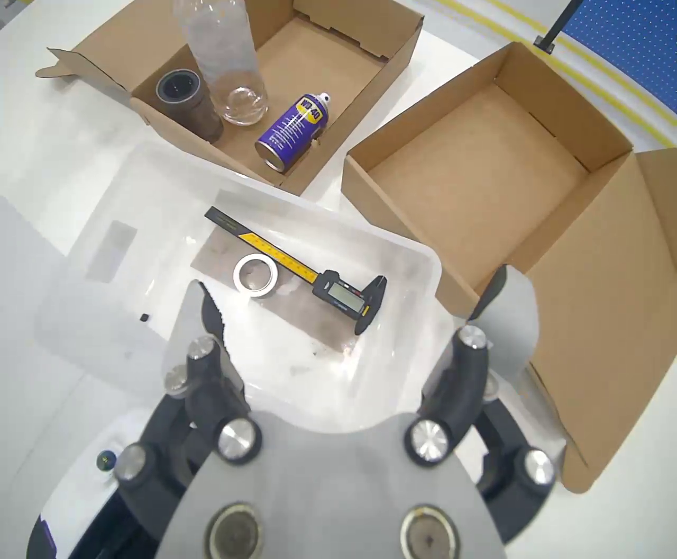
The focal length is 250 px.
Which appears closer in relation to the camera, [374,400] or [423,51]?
[374,400]

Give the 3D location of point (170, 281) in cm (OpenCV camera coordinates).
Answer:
(-19.5, 1.5, 29.2)

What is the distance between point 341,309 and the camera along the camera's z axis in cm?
27.8

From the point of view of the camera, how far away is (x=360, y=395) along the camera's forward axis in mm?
276

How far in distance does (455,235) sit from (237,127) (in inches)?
12.78

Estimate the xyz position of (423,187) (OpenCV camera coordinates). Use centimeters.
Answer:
(11.5, -10.7, 33.2)

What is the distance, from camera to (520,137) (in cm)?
35.7

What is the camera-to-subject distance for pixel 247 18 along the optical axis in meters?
0.24

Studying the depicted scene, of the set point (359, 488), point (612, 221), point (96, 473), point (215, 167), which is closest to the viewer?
point (359, 488)

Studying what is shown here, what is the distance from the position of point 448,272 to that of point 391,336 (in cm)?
9.9

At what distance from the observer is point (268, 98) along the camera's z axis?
1.149 feet

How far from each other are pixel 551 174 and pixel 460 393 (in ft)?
1.39

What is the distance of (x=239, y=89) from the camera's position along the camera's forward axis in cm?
28.6

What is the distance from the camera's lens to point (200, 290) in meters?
0.10

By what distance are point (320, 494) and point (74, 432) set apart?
82.8 cm

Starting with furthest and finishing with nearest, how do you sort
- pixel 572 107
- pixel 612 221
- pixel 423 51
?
1. pixel 423 51
2. pixel 572 107
3. pixel 612 221

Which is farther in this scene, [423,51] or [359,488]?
[423,51]

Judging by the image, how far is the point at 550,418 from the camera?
279 mm

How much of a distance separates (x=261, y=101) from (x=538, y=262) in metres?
0.37

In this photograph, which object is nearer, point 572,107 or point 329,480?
point 329,480

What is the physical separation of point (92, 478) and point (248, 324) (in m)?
0.70

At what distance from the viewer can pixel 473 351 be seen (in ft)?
0.25

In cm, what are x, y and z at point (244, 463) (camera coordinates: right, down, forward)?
(-2.0, 4.2, 5.3)
